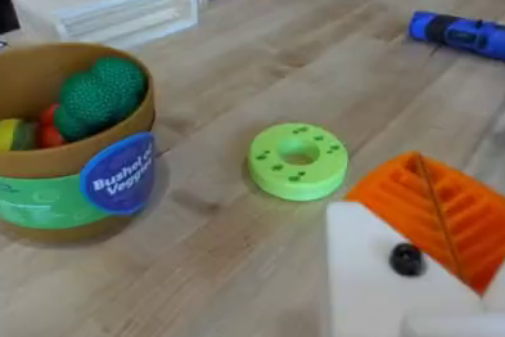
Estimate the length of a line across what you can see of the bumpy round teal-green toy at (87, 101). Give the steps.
Actual size ≈ 7.0 cm
Edges: (54, 121), (141, 71)
Size in pixels = √((141 − 54)² + (121 − 71)²) = 100 px
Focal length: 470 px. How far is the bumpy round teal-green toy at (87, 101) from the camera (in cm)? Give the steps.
Depth = focal length × actual size / size in pixels = 470 × 7.0 / 100 = 32.9 cm
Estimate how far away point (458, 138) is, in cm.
49.0
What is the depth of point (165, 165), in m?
0.427
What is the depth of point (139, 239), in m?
0.361
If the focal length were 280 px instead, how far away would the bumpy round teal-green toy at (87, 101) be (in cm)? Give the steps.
Depth = focal length × actual size / size in pixels = 280 × 7.0 / 100 = 19.6 cm
